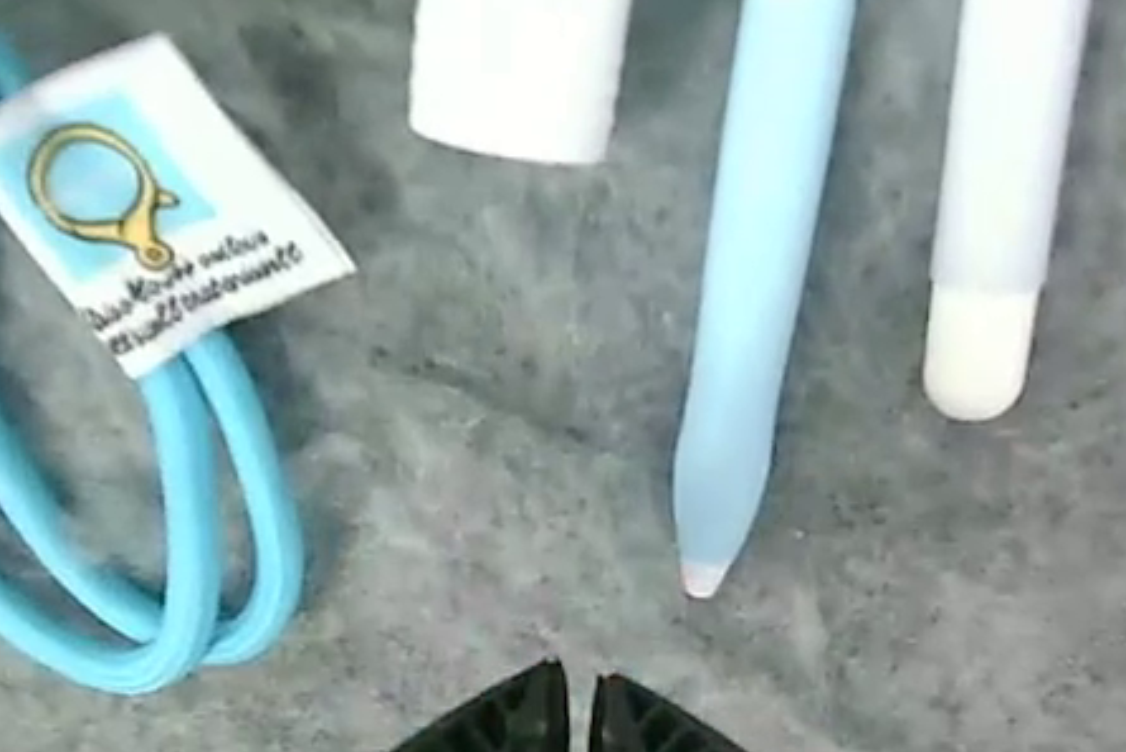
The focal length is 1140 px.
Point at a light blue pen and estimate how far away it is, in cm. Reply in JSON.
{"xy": [767, 244], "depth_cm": 12.1}
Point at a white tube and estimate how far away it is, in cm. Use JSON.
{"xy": [517, 34], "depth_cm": 10.5}
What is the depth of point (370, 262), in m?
0.13
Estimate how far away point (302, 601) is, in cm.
14.9
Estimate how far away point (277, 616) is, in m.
0.14
